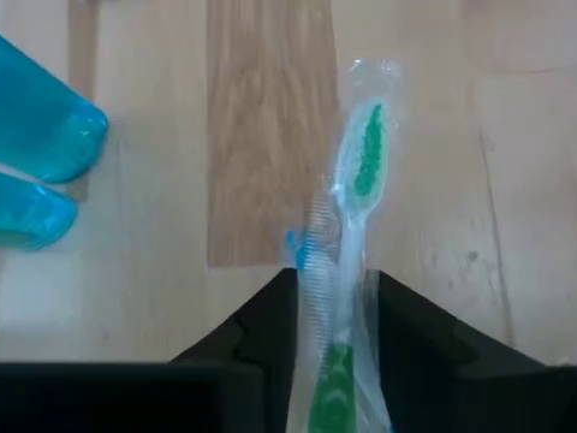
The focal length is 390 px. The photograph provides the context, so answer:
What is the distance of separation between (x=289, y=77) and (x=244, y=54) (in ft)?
0.063

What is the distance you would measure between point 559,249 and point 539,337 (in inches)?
1.03

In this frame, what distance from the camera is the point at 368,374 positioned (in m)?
0.109

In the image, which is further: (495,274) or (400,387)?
(495,274)

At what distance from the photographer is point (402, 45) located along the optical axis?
13.1 cm

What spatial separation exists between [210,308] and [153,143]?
61 mm

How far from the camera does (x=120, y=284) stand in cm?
12.8

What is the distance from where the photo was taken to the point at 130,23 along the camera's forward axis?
14.9 cm

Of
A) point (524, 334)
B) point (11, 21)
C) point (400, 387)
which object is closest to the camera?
point (400, 387)

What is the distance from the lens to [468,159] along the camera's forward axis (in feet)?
0.394

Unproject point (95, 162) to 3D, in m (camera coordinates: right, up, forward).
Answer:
(-0.069, 0.019, 0.139)

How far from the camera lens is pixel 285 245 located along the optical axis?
123mm

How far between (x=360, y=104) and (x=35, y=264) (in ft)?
0.405

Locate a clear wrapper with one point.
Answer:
(350, 205)

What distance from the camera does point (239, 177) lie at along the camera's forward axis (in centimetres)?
13.0

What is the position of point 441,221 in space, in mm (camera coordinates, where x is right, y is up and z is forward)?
(47, -2, 117)

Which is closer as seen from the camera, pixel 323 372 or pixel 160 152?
pixel 323 372

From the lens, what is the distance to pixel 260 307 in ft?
0.258
